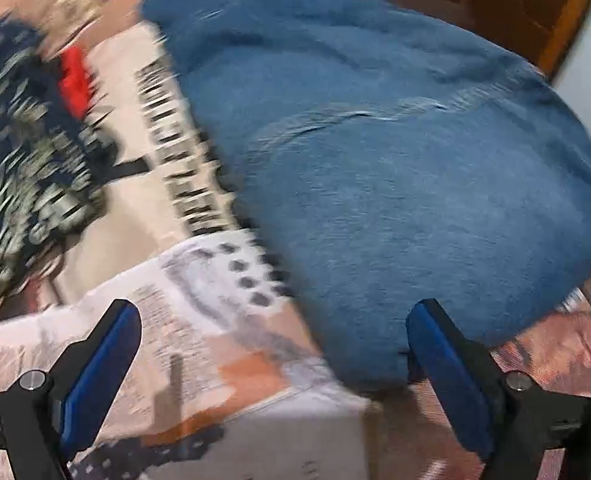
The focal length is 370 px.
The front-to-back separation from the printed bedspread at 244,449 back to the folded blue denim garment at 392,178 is 2.6 cm.
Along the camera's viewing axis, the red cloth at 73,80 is 31.0 cm out.
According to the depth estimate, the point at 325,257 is 15.8 cm from the camera.
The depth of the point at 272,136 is 18.7 cm.
